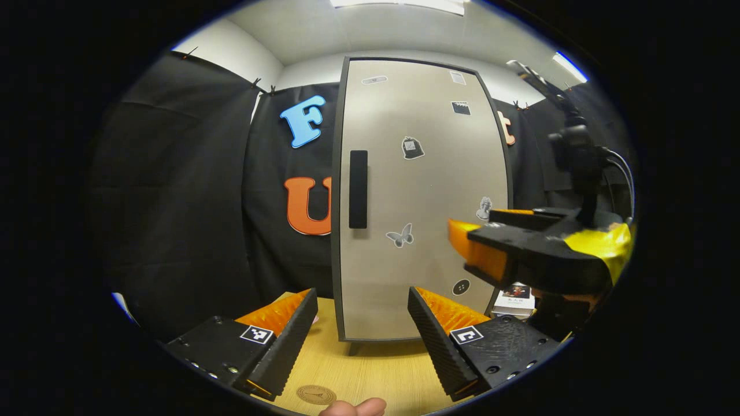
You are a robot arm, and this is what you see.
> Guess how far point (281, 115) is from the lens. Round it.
81 centimeters
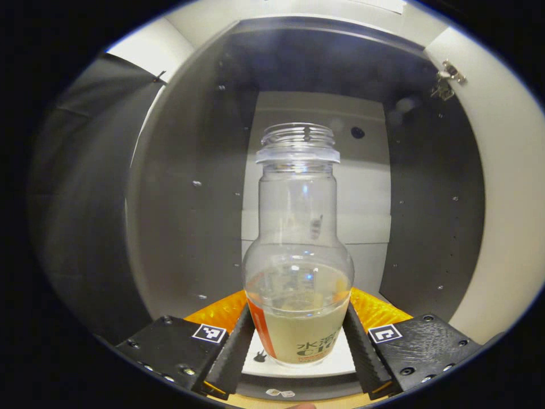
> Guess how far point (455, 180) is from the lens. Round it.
15 centimeters
